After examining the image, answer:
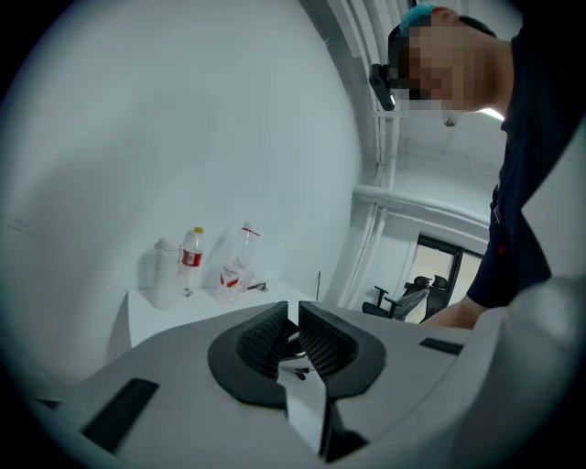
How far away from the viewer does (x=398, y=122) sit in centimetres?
119.6

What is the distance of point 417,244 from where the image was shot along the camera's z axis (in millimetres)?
1915

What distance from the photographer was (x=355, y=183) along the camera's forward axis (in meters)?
2.011

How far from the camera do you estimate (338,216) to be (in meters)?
1.649

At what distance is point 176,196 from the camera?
1.099 ft

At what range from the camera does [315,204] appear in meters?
1.079

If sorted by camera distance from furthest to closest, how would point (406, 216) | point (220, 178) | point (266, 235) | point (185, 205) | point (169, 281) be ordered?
point (406, 216), point (266, 235), point (220, 178), point (185, 205), point (169, 281)

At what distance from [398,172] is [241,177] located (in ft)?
8.391

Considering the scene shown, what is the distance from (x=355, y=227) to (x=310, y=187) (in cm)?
161.3

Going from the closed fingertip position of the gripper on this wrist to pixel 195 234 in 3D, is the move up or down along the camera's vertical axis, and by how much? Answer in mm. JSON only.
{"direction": "up", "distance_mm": 55}

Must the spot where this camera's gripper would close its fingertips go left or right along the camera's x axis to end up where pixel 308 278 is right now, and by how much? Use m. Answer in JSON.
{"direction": "right", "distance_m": 0.131}

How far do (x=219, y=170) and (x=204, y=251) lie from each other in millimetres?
297

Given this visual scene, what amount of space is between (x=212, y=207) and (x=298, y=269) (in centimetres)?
85.1

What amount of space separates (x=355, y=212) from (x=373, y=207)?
12.25 inches

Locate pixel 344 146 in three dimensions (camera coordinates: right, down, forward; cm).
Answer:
(54.7, -96.3, 131.0)

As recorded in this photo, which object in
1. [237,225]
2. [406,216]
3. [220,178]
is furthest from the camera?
[406,216]

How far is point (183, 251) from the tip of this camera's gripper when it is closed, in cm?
44.9

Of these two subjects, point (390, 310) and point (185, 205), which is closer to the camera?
point (185, 205)

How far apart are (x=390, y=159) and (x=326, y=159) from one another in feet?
5.074

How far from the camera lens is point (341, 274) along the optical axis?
220.3 cm

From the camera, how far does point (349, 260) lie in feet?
7.213

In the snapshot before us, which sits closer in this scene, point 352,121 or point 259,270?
point 259,270

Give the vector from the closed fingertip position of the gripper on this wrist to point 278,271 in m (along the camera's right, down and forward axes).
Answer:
(-0.112, 0.195, 0.790)

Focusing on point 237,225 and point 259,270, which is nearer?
point 237,225

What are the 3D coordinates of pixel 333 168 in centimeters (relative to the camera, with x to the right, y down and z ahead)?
(37.0, -62.6, 120.5)

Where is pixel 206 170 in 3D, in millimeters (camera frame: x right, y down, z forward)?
(-290, -210, 389)

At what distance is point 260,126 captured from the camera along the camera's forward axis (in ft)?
1.618
